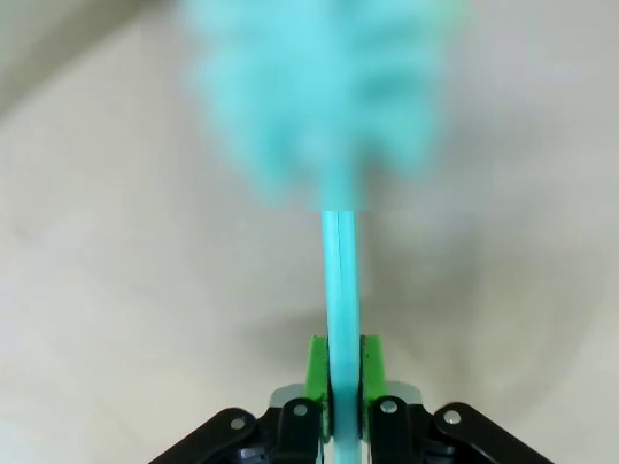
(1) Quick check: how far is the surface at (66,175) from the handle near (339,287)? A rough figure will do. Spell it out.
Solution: Nineteen centimetres.
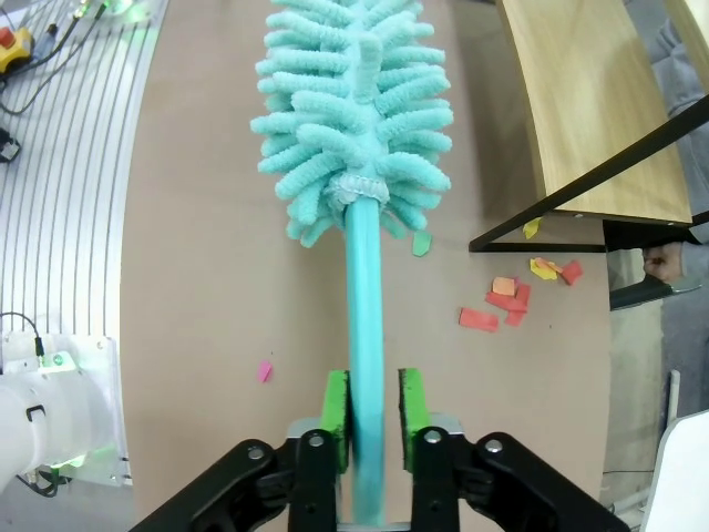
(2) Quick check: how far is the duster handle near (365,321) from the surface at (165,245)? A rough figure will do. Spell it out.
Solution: Thirty-six centimetres.
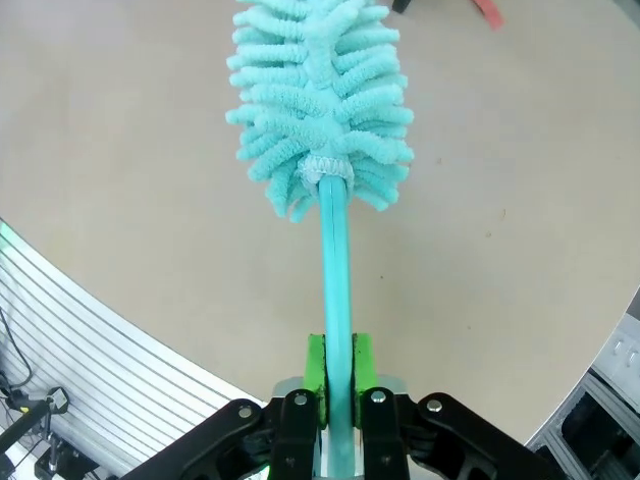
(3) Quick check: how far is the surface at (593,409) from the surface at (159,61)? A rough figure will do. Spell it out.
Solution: One hundred sixty-four centimetres.
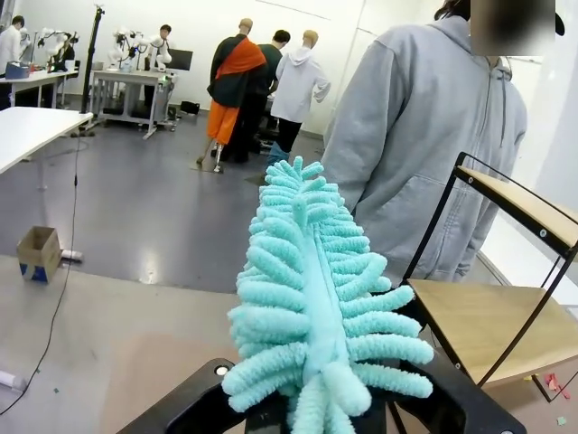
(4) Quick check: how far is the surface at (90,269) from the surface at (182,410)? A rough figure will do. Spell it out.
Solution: Two hundred two centimetres.
